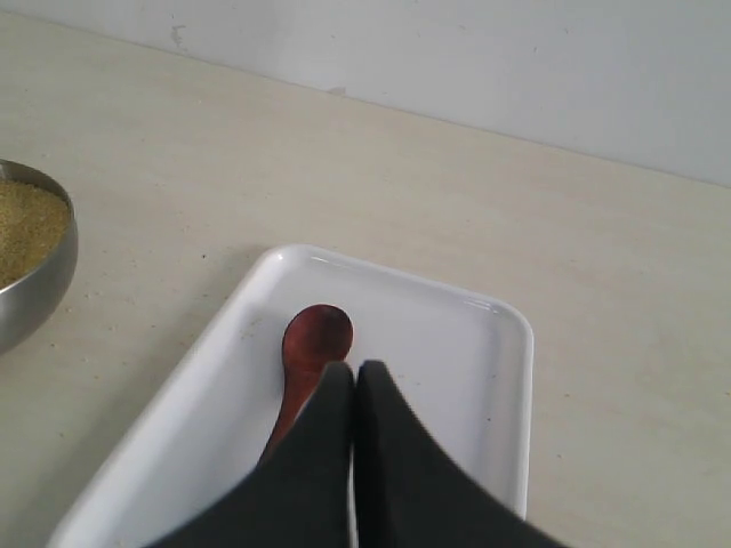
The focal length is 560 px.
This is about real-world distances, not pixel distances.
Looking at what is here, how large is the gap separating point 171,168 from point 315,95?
24.5 centimetres

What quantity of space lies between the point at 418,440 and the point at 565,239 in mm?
453

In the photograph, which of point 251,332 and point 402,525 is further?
point 251,332

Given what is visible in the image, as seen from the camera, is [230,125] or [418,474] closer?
[418,474]

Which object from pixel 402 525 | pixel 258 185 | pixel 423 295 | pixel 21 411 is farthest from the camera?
pixel 258 185

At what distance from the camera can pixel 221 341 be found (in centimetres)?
34.6

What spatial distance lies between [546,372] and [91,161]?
0.41 metres

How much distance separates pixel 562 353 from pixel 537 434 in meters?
0.08

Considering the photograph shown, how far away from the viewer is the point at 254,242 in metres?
0.44

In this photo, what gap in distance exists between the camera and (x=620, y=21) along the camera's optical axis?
0.57 metres

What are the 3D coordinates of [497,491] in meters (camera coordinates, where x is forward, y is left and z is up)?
(0.291, -0.068, -0.124)

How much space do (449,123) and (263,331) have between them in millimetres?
412

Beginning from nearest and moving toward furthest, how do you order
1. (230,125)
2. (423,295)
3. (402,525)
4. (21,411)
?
1. (402,525)
2. (21,411)
3. (423,295)
4. (230,125)

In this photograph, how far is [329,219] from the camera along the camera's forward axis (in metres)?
0.48

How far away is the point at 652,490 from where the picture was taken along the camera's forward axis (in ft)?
1.01

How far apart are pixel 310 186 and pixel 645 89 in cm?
37.4

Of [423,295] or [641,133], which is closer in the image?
[423,295]

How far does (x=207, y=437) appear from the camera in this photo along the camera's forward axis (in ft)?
0.96

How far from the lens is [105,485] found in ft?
0.86

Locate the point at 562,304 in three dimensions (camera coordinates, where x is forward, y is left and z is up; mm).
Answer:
(426, -150, -41)

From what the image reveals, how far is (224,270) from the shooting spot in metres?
0.41

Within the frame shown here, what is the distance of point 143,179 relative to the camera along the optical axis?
19.14 inches

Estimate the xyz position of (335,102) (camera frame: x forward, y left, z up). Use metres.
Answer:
(0.683, 0.035, 0.179)
